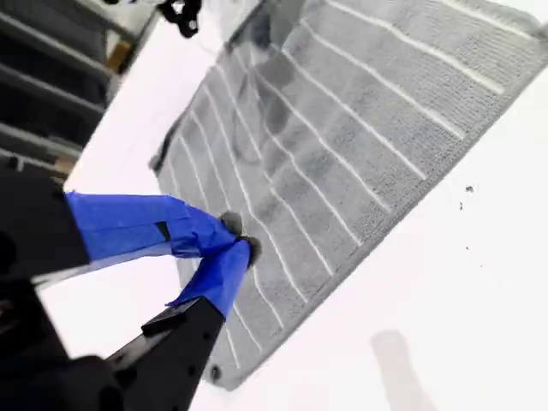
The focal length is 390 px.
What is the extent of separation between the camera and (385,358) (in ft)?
0.601

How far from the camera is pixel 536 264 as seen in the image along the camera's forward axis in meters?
0.148

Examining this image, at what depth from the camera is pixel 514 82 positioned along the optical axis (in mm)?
163

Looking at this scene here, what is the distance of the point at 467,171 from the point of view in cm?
17.0

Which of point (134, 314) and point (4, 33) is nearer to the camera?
point (134, 314)

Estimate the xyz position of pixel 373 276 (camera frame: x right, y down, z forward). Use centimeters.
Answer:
(4.9, 3.6, 19.4)

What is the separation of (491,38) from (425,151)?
56mm

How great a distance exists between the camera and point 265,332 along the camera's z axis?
0.778ft

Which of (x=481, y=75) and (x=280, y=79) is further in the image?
(x=280, y=79)

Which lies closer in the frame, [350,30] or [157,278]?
[350,30]

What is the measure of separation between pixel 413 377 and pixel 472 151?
0.339 ft

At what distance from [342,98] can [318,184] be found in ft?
0.175

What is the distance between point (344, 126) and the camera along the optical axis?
0.226m

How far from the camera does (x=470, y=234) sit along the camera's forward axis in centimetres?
16.6

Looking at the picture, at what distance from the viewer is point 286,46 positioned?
285mm

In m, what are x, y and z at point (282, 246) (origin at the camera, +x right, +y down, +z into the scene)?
(0.004, 0.026, 0.243)

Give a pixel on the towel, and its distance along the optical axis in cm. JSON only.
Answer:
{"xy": [342, 138], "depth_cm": 22.5}

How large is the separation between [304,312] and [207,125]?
0.200 metres
